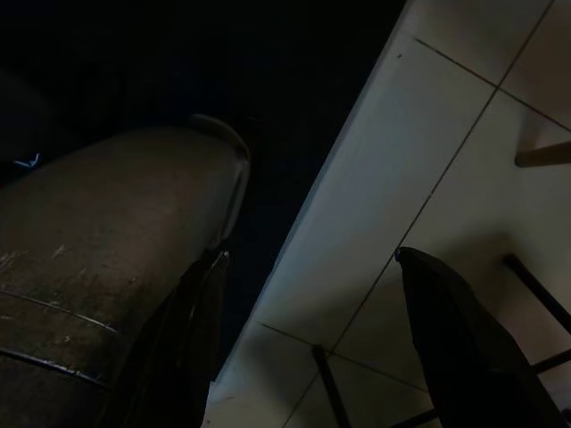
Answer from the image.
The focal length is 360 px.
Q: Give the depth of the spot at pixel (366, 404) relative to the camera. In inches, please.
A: Estimated at 33.8 inches.
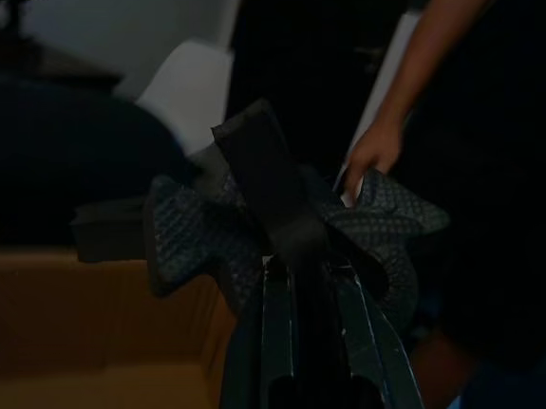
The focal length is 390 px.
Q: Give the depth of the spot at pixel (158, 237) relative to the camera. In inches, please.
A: Estimated at 4.3 inches.
